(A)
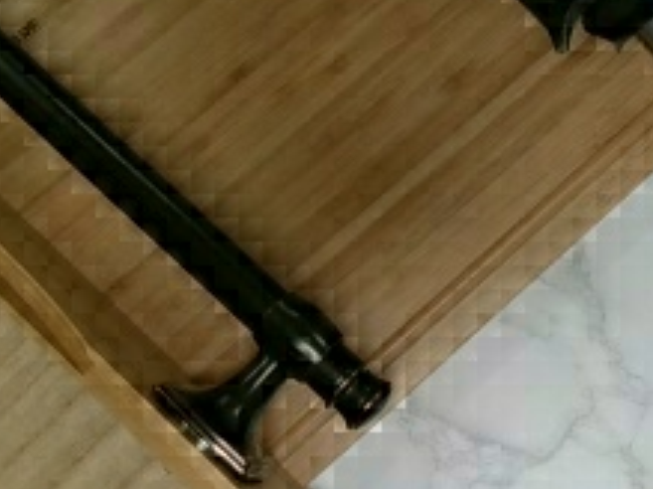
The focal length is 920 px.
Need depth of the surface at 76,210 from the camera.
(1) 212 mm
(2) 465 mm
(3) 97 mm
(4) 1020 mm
2
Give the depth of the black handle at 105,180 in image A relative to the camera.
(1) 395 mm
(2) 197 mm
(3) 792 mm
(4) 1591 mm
1
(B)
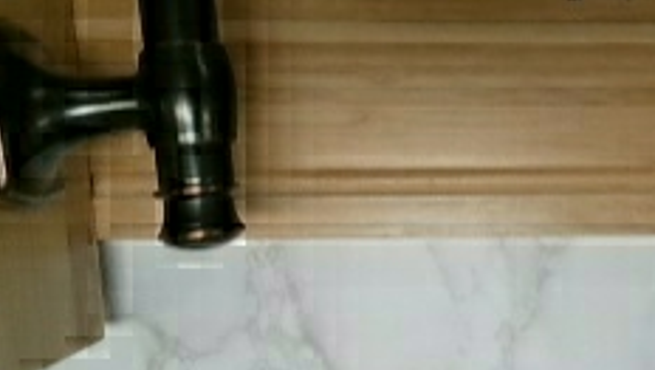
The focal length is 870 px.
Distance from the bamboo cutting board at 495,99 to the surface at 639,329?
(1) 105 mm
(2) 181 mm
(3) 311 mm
1
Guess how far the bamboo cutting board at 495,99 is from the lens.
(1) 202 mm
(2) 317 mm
2
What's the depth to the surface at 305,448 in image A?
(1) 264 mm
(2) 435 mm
2
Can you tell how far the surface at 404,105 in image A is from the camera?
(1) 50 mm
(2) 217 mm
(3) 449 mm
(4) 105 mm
3
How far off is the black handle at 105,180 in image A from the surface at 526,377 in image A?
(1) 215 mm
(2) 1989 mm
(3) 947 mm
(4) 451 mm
1
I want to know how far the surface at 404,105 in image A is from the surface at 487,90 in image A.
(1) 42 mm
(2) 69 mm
1
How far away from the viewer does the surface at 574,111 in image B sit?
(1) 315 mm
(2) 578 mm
1
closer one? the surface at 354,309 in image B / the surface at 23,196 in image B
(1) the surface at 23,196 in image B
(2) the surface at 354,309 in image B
1
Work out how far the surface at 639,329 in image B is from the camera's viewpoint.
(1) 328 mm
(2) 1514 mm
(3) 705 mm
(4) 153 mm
1
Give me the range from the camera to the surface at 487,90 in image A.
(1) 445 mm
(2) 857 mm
1
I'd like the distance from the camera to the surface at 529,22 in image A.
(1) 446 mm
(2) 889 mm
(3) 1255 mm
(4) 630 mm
1
